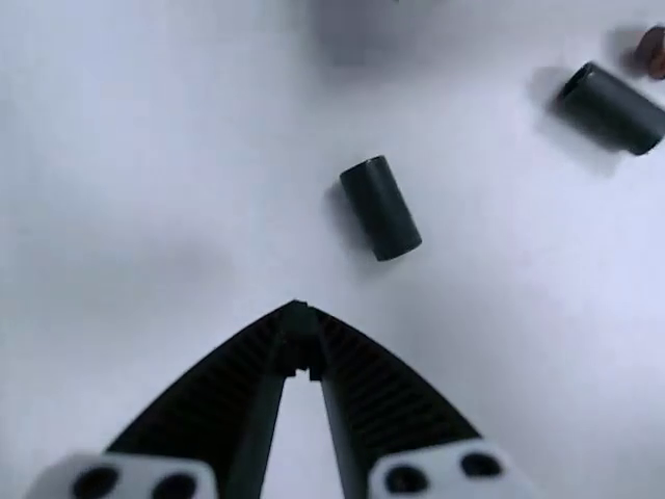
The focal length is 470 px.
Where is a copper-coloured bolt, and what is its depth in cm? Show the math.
Pixel: (649, 52)
Edge pixels: (649, 29), (649, 75)
Span in the image = 75 - 29 = 46 px
True span ~ 1.7 cm
Distance from the camera = focal length * true span / span in the image = 470 * 1.7 / 46 = 17.4 cm
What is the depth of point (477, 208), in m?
0.18
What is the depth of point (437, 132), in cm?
17.8
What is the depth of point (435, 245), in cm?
17.9
